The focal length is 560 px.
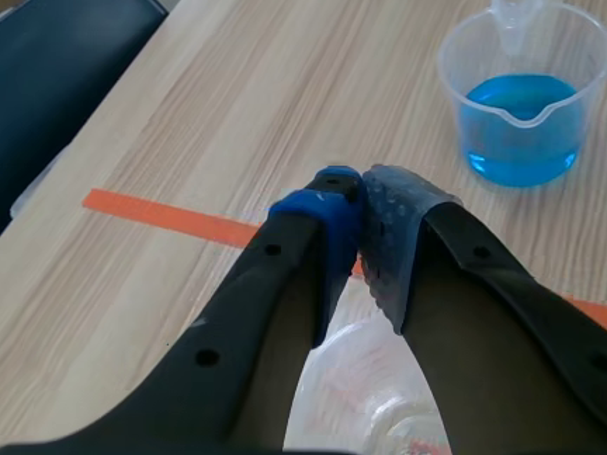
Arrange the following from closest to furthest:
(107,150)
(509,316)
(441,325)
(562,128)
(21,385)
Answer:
(509,316) → (441,325) → (562,128) → (21,385) → (107,150)

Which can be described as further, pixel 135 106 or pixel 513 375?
pixel 135 106

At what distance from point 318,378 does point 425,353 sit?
0.228 metres

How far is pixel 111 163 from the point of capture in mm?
489

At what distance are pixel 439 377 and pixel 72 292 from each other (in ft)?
1.233

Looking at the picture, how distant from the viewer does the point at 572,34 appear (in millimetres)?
318

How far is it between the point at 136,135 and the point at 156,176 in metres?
0.062

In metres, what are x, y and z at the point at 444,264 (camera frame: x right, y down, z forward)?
(0.023, 0.006, 0.091)

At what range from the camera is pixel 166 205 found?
43.9 cm

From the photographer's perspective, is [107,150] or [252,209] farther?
[107,150]

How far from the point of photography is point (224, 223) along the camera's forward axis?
412 millimetres

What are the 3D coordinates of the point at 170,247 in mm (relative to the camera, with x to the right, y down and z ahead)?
(-99, 15, 414)

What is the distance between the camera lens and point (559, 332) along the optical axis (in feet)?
0.231

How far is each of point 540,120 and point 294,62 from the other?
272 millimetres

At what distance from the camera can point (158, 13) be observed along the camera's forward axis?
0.606 meters

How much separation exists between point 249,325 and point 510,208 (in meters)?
0.310

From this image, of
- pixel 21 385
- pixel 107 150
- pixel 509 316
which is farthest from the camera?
pixel 107 150

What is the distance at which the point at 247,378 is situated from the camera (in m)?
0.068

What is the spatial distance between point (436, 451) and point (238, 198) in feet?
0.741

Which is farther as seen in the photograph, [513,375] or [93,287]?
[93,287]

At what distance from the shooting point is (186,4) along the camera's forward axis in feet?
1.983

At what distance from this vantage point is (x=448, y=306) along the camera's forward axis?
0.092m

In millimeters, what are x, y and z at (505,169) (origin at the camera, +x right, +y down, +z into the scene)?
(124, -36, 336)
